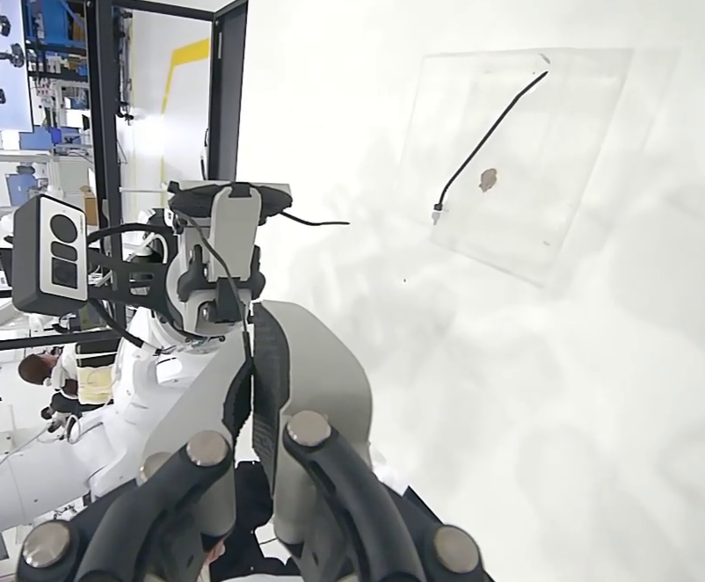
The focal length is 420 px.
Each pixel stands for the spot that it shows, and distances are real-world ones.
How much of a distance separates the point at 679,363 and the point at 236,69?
1090 mm

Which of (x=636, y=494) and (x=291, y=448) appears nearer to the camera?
(x=291, y=448)

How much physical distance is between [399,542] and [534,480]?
24.0cm

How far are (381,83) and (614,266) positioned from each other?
225 mm

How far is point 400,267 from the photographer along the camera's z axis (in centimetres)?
35.3

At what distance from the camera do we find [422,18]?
1.039 feet

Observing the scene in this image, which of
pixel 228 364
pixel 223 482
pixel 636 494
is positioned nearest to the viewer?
pixel 223 482

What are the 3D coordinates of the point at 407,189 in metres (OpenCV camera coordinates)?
(0.041, -0.074, 0.340)

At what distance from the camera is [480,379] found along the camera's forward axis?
298 mm

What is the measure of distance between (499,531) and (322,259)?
0.276 meters

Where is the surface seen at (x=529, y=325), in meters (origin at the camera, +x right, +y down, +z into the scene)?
(0.102, 0.023, 0.268)

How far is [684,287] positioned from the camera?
207 millimetres

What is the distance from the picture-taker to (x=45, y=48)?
3420mm

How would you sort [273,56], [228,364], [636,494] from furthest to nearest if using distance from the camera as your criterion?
[273,56] > [636,494] > [228,364]

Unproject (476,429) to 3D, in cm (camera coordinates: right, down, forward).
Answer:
(8.3, 9.8, 30.3)

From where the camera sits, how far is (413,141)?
33.2cm

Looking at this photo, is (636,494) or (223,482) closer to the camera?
(223,482)

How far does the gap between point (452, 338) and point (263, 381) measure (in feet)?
0.771

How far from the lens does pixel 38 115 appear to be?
140.96 inches

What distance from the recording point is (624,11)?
217 mm

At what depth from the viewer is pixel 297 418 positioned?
81 millimetres

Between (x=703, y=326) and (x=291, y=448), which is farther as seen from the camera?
(x=703, y=326)

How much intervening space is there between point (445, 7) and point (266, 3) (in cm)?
30.0
